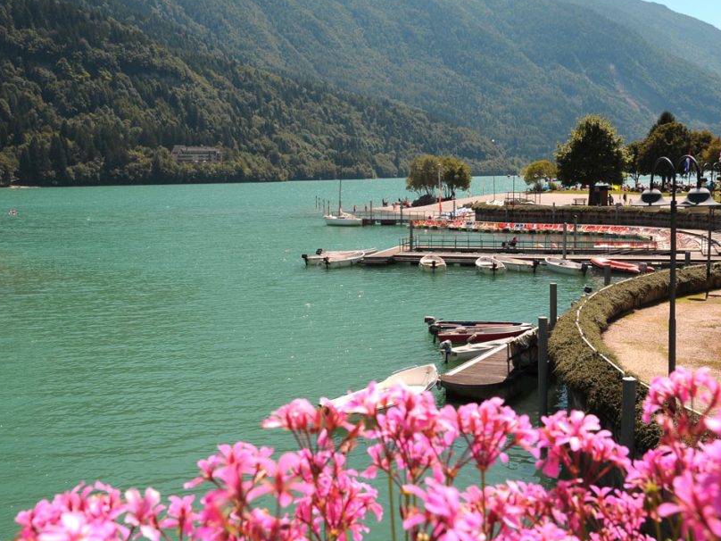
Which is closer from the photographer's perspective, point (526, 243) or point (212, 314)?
point (212, 314)

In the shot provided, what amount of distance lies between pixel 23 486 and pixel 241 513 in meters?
19.8

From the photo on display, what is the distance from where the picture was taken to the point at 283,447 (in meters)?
22.3

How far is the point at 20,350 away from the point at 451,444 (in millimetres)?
35783

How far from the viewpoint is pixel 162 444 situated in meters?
22.7

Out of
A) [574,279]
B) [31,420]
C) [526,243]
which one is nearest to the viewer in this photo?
[31,420]

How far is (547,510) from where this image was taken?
3946 millimetres

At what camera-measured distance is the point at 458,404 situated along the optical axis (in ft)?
83.9

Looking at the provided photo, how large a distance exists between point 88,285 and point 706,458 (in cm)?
5758

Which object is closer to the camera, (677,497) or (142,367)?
(677,497)

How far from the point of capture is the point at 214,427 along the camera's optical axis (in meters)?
24.4

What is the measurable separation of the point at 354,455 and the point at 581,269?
136ft

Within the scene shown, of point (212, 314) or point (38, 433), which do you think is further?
point (212, 314)

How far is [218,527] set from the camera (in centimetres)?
308

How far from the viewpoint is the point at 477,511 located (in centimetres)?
365

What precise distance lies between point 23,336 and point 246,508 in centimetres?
3924

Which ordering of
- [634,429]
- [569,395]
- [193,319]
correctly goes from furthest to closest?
[193,319] > [569,395] > [634,429]

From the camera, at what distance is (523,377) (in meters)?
28.3

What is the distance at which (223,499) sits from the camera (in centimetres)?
285

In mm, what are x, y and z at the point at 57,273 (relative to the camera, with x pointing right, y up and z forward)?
(-24802, -258, 62315)

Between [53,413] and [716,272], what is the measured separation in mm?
29802

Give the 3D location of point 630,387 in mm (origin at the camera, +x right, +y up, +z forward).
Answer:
(5082, -2210, 14603)

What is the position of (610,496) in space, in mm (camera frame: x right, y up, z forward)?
(1394, -1261, 4322)
